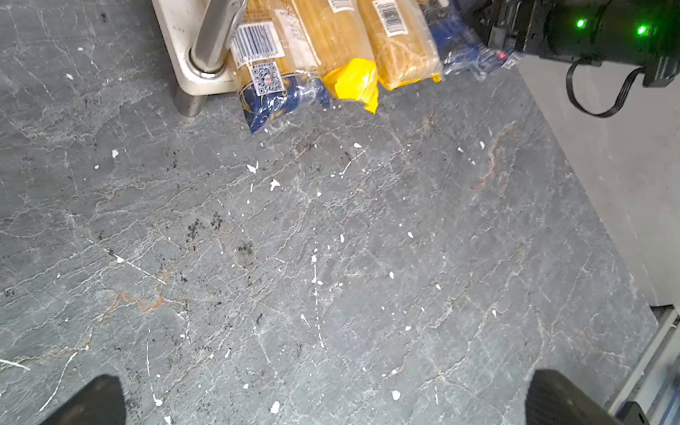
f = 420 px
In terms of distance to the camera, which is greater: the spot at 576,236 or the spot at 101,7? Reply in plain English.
The spot at 576,236 is further away.
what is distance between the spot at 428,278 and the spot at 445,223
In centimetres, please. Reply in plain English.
About 6.8 cm, straight-line.
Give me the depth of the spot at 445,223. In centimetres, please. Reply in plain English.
Around 47.8 cm.
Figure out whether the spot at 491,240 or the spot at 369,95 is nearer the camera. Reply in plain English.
The spot at 369,95, by the look of it.
